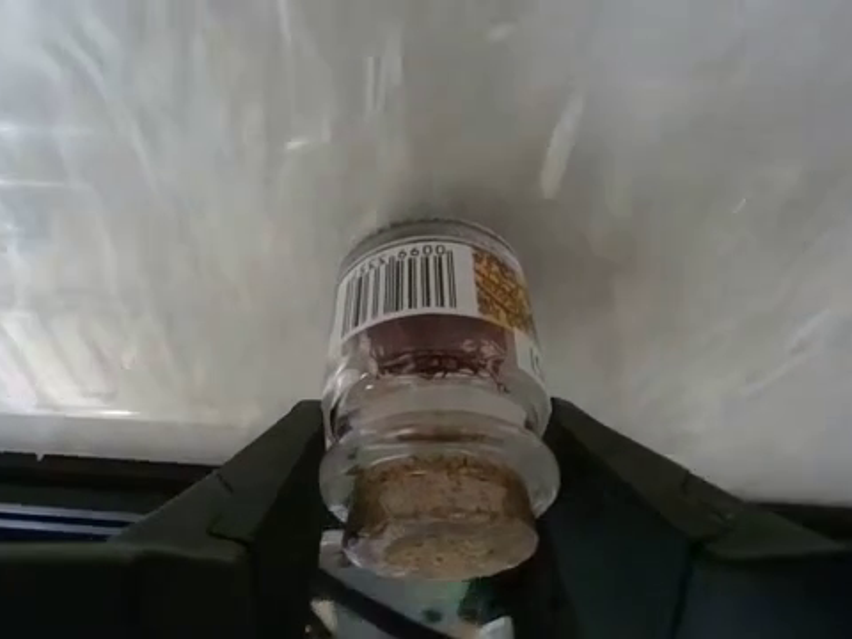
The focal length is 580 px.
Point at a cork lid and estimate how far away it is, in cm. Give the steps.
Position in the image: (441, 517)
Endpoints: (350, 516), (533, 516)
Apparent span = 533 - 350 = 183 px
Actual span ≈ 2.7 cm
Distance = focal length × actual span / apparent span = 580 × 2.7 / 183 = 8.6 cm
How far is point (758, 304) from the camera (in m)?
0.133
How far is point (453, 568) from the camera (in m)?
0.092
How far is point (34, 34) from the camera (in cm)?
9.9
